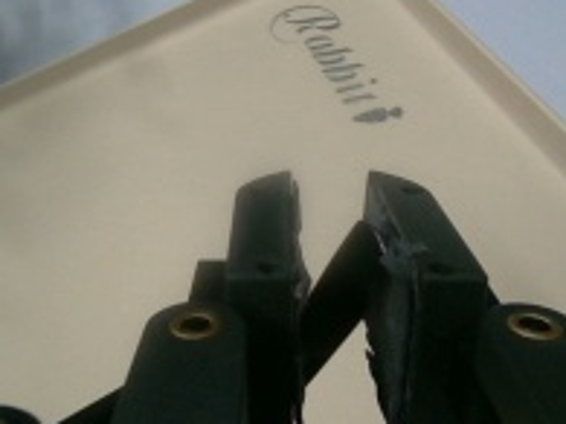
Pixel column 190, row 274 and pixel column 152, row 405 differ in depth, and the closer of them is pixel column 152, row 405.
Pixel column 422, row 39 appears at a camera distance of 11 inches.
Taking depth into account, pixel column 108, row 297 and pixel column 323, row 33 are 6 inches apart.
